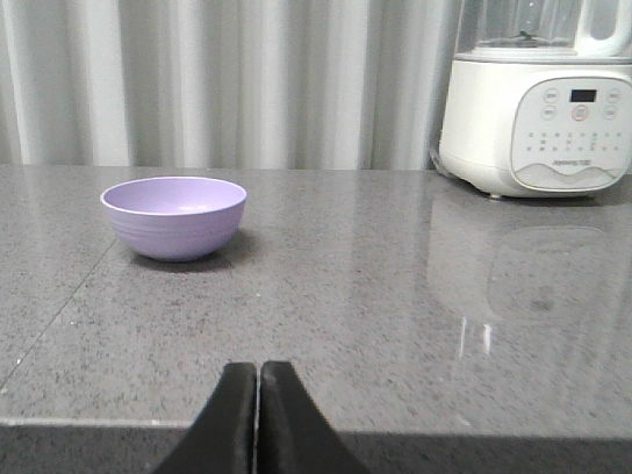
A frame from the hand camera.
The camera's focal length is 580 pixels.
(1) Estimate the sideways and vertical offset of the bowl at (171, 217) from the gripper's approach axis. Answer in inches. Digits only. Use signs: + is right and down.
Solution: (-2.7, 2.6)
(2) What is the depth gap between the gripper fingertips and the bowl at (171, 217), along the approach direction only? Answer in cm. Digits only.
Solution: 35.1
